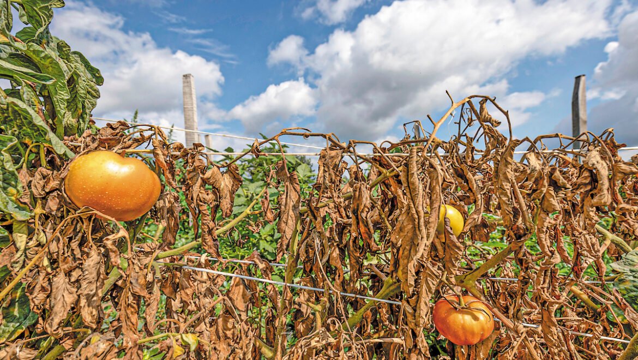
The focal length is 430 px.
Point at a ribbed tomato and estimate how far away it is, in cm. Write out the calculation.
Pixel: (112, 185)
Edge pixels: (67, 175), (158, 195)
Size in pixels = sqrt((158 - 67)**2 + (195 - 175)**2) = 93 px
Actual size ~ 10.0 cm
Distance = focal length * actual size / size in pixels = 430 * 10.0 / 93 = 46.2 cm
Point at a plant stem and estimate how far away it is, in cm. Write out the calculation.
Pixel: (187, 246)
Edge pixels: (102, 288), (266, 189)
Size in pixels = sqrt((266 - 102)**2 + (288 - 189)**2) = 192 px
Actual size ~ 23.5 cm
Distance = focal length * actual size / size in pixels = 430 * 23.5 / 192 = 52.6 cm
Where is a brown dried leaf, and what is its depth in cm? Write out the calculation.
Pixel: (288, 207)
Edge pixels: (277, 261), (285, 163)
Size in pixels = sqrt((285 - 277)**2 + (261 - 163)**2) = 98 px
Actual size ~ 10.9 cm
Distance = focal length * actual size / size in pixels = 430 * 10.9 / 98 = 47.8 cm
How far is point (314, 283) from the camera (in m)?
0.53
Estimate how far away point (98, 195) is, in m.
0.45
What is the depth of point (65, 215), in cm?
48.2
